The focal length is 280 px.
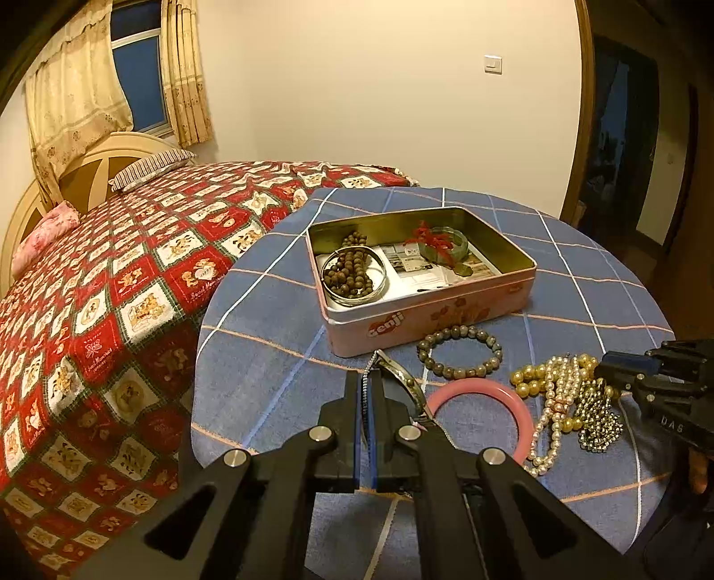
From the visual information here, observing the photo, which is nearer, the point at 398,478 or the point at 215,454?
the point at 398,478

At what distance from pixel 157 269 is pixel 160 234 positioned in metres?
0.146

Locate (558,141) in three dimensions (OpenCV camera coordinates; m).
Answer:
(0.931, -0.778, 0.852)

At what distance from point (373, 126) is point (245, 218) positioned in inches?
54.48

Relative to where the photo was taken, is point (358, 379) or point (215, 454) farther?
point (215, 454)

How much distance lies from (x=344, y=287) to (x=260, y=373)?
111 mm

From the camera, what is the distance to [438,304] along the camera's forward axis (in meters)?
0.203

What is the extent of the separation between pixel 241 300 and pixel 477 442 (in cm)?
24.2

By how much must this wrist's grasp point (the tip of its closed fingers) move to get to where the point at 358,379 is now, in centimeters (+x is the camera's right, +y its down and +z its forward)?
(-0.1, -0.5, -1.8)

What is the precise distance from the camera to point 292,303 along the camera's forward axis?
258 mm

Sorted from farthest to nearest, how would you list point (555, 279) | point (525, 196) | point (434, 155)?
point (434, 155)
point (525, 196)
point (555, 279)

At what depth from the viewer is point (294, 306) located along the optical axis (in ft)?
0.835

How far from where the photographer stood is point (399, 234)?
1.085 feet

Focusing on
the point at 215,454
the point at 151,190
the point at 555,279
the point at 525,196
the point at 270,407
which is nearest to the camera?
the point at 215,454

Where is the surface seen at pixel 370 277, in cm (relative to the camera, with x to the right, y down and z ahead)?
(1.1, -3.2, 29.1)

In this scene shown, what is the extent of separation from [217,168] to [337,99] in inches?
37.89

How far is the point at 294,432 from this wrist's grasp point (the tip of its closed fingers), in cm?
6.4

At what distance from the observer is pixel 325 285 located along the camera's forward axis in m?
0.257

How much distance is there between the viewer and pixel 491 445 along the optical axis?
0.147m

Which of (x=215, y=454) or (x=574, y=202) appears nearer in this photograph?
(x=215, y=454)

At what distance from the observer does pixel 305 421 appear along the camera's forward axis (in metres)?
0.162

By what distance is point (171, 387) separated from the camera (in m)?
0.315

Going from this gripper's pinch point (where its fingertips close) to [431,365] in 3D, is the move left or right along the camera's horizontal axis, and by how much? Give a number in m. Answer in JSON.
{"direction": "right", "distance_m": 0.054}

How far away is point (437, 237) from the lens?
30.9 centimetres

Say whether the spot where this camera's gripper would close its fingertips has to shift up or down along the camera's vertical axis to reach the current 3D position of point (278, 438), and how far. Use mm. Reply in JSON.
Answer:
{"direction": "down", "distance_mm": 46}

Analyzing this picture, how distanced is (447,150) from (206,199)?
48.32 inches

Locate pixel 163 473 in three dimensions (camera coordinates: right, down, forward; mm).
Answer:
(-358, 302, 333)
